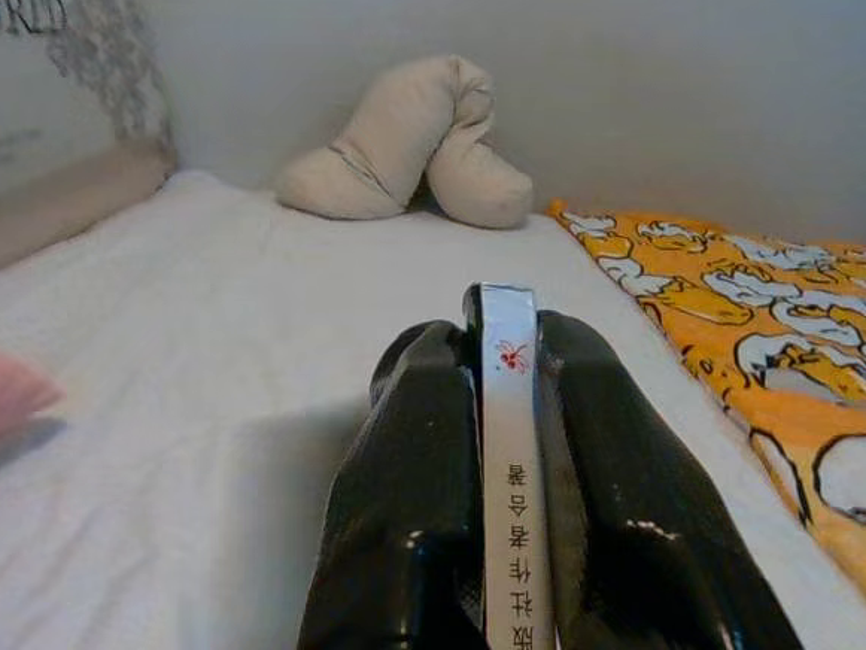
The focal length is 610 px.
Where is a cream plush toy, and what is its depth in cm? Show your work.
Location: (421, 121)
Opposite edges: (402, 213), (411, 62)
Apparent size = √((411 - 402)² + (213 - 62)²) = 151 px
Physical size ≈ 27.6 cm
Distance = focal length · physical size / apparent size = 610 · 27.6 / 151 = 111.5 cm
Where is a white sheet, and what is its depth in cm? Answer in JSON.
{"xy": [212, 328], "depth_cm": 63.9}
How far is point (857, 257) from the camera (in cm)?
122.1
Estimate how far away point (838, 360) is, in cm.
71.7
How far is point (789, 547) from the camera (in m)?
0.43
